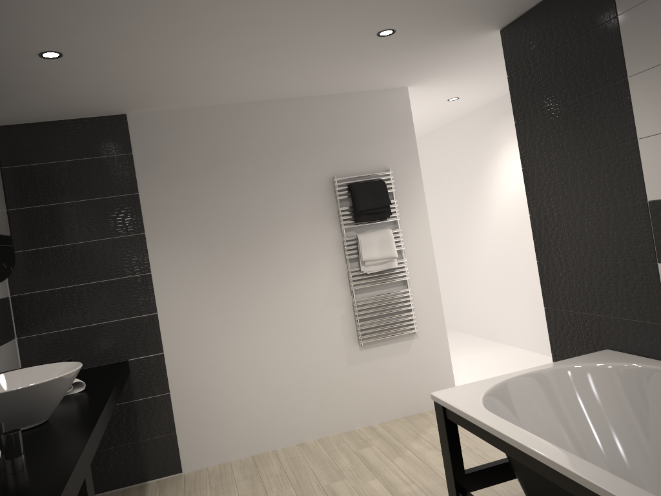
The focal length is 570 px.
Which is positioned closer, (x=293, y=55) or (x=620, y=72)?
(x=620, y=72)

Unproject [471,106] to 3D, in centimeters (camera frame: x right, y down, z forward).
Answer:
(143, -125, 581)

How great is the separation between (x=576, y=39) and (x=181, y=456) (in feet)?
11.7

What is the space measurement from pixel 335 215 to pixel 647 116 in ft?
7.57

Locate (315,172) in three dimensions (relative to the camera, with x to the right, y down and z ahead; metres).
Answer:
(-0.11, -0.43, 4.30)

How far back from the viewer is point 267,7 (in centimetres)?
256

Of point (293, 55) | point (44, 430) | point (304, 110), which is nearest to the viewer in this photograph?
point (44, 430)

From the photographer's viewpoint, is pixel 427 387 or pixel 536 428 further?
pixel 427 387

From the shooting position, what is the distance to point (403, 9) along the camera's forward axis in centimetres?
285

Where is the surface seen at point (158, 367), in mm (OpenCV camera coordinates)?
(-1188, 952, 3951)

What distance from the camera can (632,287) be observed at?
2.72 metres

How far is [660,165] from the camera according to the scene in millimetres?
2462

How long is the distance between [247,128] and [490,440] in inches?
110

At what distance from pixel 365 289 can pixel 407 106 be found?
1.47 meters

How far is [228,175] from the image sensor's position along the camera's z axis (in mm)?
4136

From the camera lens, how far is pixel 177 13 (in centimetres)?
247

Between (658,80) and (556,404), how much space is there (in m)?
1.51

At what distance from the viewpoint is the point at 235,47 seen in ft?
9.88

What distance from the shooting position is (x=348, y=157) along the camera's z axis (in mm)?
4374

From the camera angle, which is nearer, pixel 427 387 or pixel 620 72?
pixel 620 72

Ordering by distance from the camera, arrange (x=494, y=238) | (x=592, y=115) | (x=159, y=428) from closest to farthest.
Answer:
1. (x=592, y=115)
2. (x=159, y=428)
3. (x=494, y=238)

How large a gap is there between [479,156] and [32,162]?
14.0ft

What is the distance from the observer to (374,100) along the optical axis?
4450 millimetres
